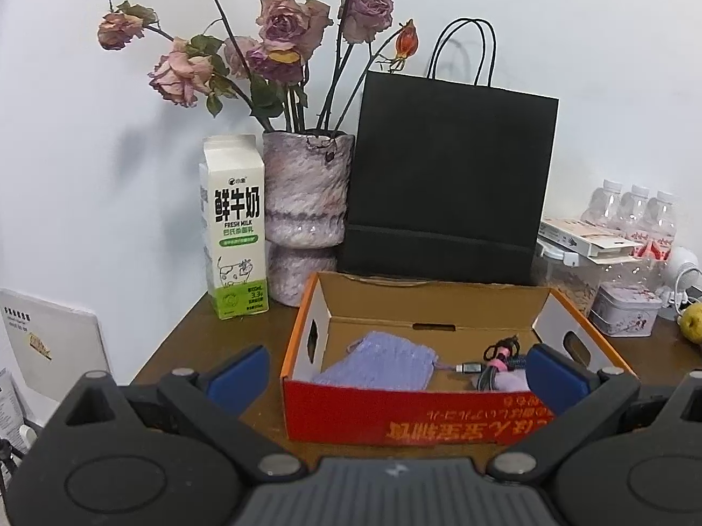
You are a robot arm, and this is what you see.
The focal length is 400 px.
The lilac woven drawstring pouch @ column 387, row 362 is fixed in place; which horizontal direction should the milk carton @ column 232, row 168 be shifted to reach it? Format: JSON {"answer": "right"}
Determine if the milk carton @ column 232, row 168 sits right or left of the black paper bag @ column 450, row 161 in the picture. Format: JSON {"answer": "left"}
In terms of width, is the black paper bag @ column 450, row 161 larger than 200 millimetres? Format: JSON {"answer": true}
With the milk carton @ column 232, row 168 as the goal, is the required motion of the red cardboard box @ column 456, row 319 to the left or to the right in the image? Format: JSON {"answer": "left"}
With respect to the picture, does the red cardboard box @ column 456, row 319 head down or up to reach the black paper bag @ column 450, row 161? Format: JSON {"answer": "up"}
With respect to the milk carton @ column 232, row 168, does the lilac woven drawstring pouch @ column 387, row 362 appear down or up in the frame? Format: JSON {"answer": "down"}
